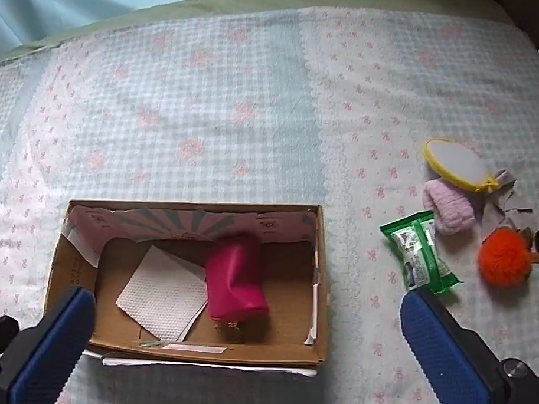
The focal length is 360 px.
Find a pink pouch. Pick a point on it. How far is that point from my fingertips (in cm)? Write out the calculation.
Where the fingertips would meet: pixel (249, 288), depth ≈ 12.9 cm
Pink pouch: pixel (237, 276), depth ≈ 40.7 cm
Ahead = object depth - fingertip depth = 40.7 - 12.9 = 27.8 cm
Right of the fingertips ≈ -1.2 cm
Down from the fingertips ≈ 6.4 cm
Total distance = √(ahead² + right² + down²) = √(27.8² + (-1.2)² + 6.4²) = 28.6 cm
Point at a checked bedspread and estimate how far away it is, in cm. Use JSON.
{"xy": [216, 114], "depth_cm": 58.7}
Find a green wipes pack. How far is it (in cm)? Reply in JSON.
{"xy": [419, 252], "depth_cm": 39.7}
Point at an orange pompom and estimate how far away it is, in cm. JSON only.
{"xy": [505, 256], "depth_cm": 35.6}
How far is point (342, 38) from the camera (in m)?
0.628
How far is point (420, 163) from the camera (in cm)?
49.1
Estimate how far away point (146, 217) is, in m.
0.437
